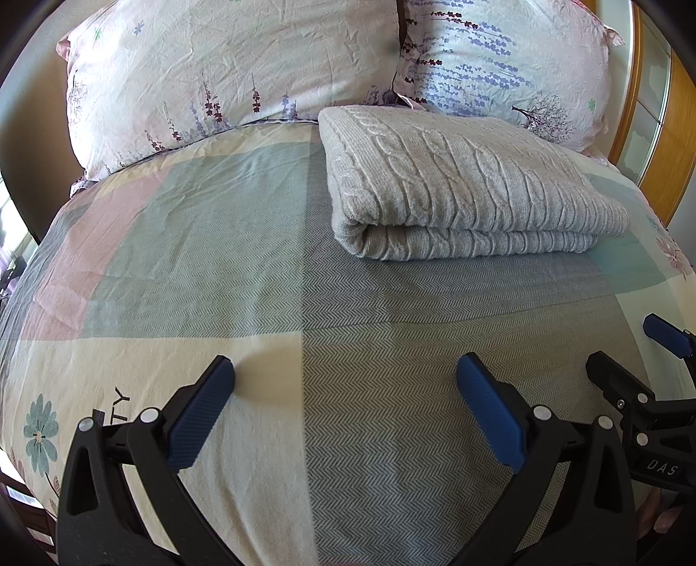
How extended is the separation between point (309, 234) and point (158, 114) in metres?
0.313

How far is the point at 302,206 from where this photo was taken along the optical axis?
0.193 m

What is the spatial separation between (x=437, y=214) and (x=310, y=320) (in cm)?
8.6

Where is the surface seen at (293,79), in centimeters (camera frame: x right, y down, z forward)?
(-6.4, -25.5, 25.2)

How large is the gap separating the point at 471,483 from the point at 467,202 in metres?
0.138

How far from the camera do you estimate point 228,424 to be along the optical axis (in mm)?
99

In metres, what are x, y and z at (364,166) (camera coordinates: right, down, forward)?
(0.010, -0.065, 0.135)

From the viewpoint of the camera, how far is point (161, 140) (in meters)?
0.275

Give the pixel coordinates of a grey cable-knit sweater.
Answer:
(457, 192)

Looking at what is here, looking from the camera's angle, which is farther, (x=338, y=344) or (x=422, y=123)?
(x=422, y=123)

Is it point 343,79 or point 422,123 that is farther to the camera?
point 343,79

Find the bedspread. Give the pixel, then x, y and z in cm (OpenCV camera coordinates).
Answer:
(218, 244), at (-8.9, -2.9, 17.1)

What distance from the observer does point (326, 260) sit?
158 mm

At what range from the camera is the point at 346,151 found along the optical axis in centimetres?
14.9

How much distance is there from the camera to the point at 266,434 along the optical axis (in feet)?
0.320

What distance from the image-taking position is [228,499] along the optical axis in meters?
0.077

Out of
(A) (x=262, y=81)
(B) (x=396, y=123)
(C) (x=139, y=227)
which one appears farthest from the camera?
(A) (x=262, y=81)

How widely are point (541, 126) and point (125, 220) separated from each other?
583 millimetres

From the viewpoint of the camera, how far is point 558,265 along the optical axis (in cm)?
15.5
